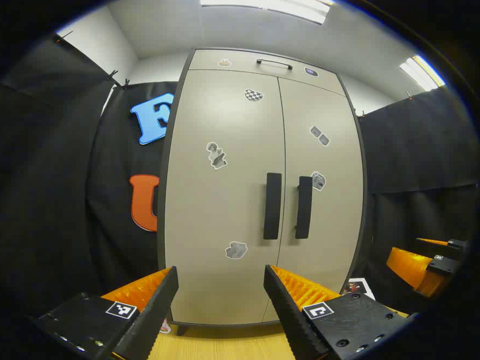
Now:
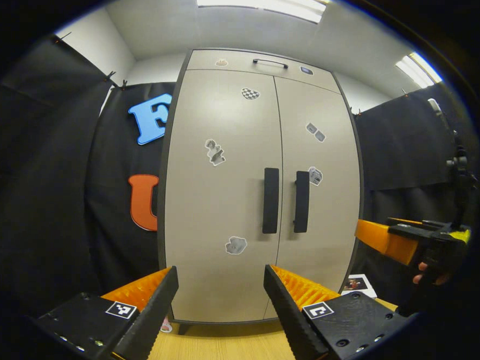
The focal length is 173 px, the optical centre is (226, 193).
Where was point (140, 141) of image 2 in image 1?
[141, 141]
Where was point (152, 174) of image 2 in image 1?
[153, 174]
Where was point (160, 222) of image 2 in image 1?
[160, 223]
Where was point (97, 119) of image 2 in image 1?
[99, 118]
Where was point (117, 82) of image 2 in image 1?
[119, 81]
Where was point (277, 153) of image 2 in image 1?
[280, 157]
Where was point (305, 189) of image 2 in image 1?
[307, 194]
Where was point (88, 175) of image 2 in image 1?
[89, 175]
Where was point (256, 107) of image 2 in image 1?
[260, 109]
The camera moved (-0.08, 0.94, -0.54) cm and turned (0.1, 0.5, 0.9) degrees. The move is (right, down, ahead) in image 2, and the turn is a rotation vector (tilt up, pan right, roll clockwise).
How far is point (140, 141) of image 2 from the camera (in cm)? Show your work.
Match in image 1: (141, 141)
Lens distortion: too large to triangulate
Depth by eye ≈ 77.7 cm
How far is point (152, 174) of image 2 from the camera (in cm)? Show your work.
Match in image 1: (153, 174)
Lens distortion: too large to triangulate
Depth by eye ≈ 77.7 cm
